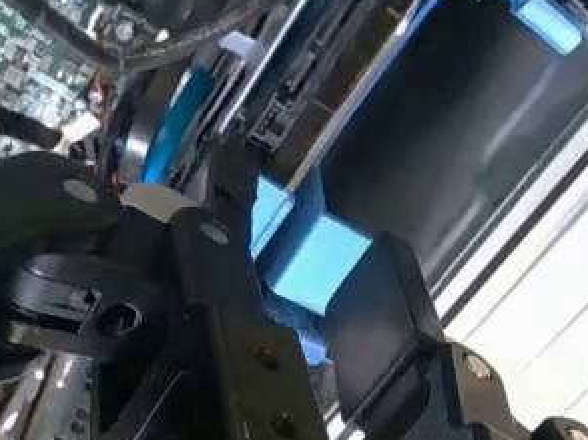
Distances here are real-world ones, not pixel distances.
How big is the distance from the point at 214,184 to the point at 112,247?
3.0 centimetres

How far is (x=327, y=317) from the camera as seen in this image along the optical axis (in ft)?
0.502

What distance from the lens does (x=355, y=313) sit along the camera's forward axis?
0.474ft

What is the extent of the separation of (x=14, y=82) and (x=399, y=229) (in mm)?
173

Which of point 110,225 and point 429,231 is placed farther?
point 429,231

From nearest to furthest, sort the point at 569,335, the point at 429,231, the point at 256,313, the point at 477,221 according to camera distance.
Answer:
1. the point at 256,313
2. the point at 477,221
3. the point at 429,231
4. the point at 569,335

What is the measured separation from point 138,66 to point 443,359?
11.2cm

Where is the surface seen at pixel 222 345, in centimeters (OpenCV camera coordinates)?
(-0.8, 1.4, 8.7)

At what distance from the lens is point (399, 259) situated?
0.474 feet

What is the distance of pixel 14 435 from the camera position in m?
0.267

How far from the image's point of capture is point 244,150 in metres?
0.145

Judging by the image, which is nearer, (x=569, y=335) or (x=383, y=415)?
(x=383, y=415)

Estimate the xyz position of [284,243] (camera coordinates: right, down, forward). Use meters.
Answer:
(-0.003, 0.007, 0.215)

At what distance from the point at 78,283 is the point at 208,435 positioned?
0.102 feet

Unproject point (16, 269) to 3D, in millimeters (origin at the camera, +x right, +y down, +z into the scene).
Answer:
(-34, 6, 95)

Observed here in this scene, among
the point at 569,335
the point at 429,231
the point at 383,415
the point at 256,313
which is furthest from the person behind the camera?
the point at 569,335

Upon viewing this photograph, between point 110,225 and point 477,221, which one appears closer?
point 110,225

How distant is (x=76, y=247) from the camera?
4.00 inches

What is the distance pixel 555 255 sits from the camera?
39.2 cm

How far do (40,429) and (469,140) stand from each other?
0.158 metres

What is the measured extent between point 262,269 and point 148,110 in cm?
5.5

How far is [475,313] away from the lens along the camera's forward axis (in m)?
0.405

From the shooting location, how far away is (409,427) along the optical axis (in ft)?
0.379
